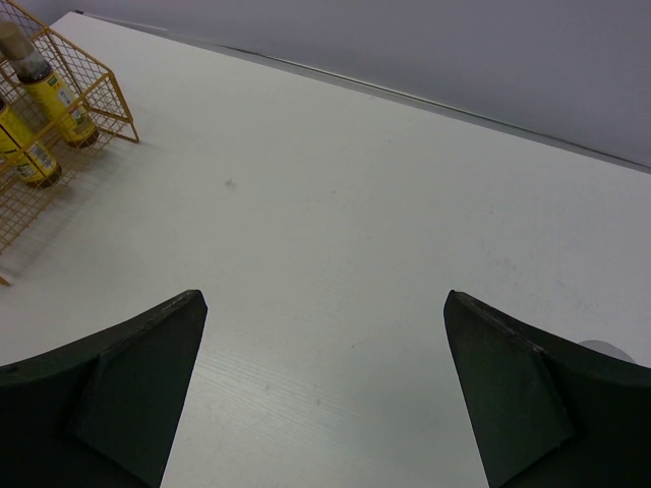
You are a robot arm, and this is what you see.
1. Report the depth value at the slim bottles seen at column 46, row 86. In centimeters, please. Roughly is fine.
44 centimeters.
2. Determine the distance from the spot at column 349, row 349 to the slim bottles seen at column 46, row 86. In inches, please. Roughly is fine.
17 inches.
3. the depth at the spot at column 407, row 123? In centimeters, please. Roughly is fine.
62 centimeters.
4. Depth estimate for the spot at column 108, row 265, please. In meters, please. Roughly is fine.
0.47 meters.
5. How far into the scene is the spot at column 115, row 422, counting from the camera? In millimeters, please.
88 millimeters.
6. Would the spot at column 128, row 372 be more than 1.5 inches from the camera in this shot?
Yes.
